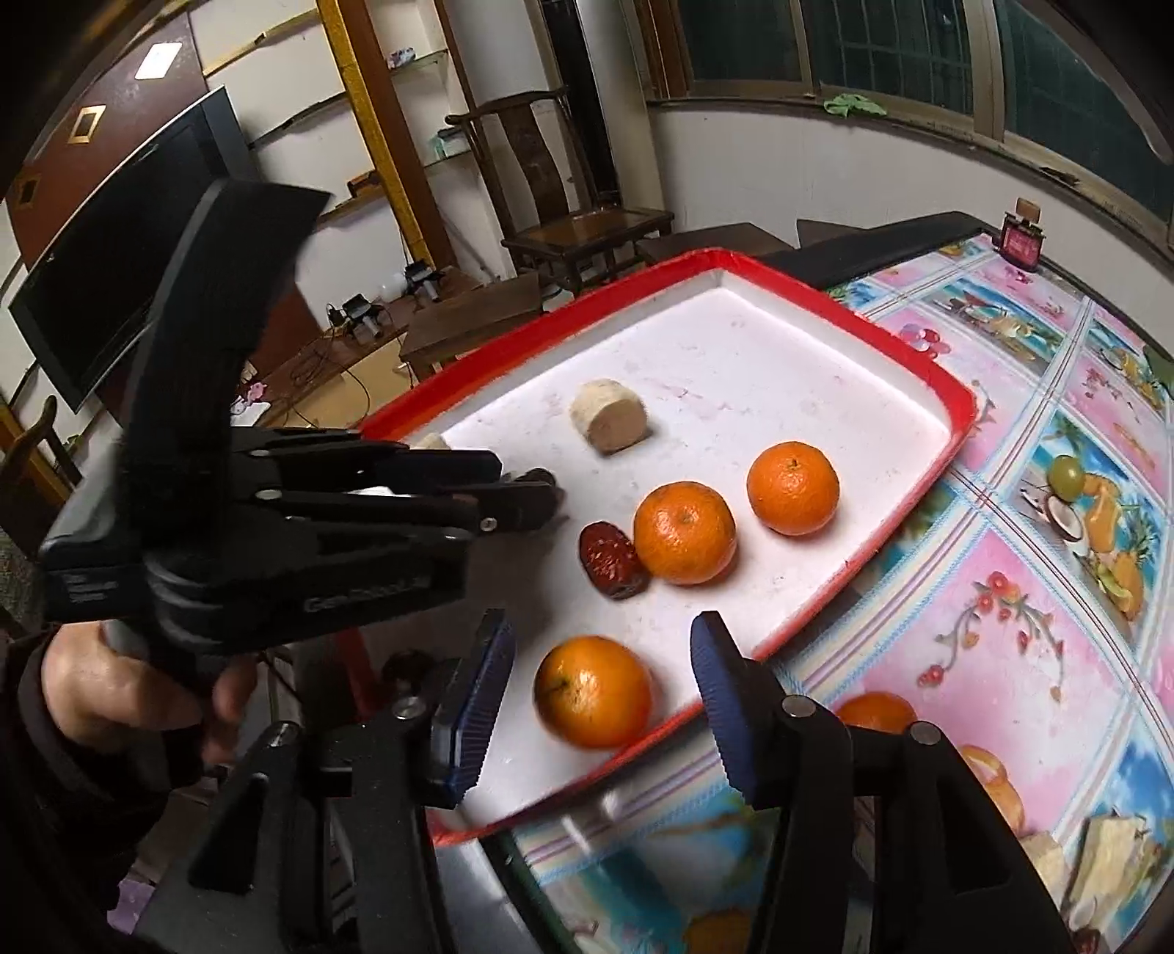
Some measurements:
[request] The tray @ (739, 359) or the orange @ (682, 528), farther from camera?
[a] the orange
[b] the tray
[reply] b
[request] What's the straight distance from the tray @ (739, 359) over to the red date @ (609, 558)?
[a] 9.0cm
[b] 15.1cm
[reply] b
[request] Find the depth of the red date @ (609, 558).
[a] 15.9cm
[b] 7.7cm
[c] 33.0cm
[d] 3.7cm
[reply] a
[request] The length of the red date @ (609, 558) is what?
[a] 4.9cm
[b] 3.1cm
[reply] b
